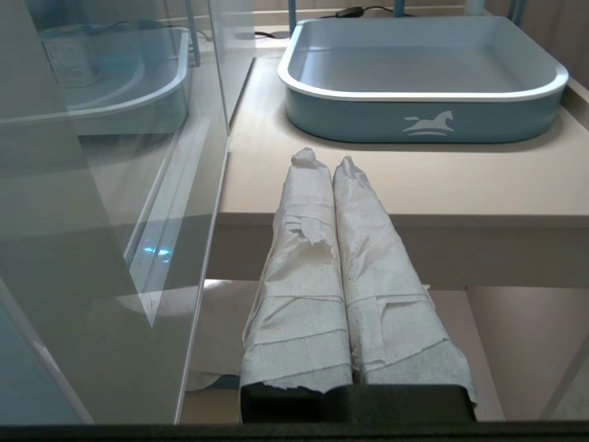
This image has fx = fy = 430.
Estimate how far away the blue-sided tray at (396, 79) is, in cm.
49.5
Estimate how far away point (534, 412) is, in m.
0.64
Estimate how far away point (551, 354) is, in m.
0.59
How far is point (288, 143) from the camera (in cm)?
50.8
